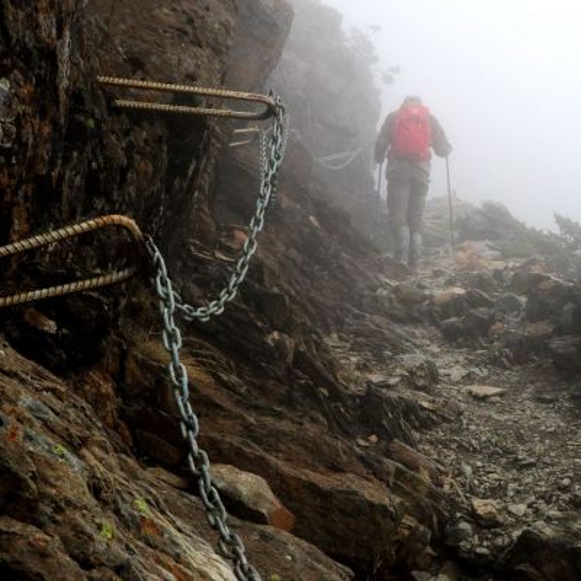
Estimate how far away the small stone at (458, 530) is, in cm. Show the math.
Opposite edges: (445, 532), (474, 532)
Actual size ≈ 27.6 cm
Size in pixels = 474 − 445 = 29 px
Focal length ≈ 630 px
Depth = focal length × actual size / size in pixels = 630 × 27.6 / 29 = 599.6 cm
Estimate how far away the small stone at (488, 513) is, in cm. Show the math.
Opposite edges: (472, 511), (501, 511)
Actual size ≈ 28.9 cm
Size in pixels = 501 − 472 = 29 px
Depth = focal length × actual size / size in pixels = 630 × 28.9 / 29 = 627.8 cm
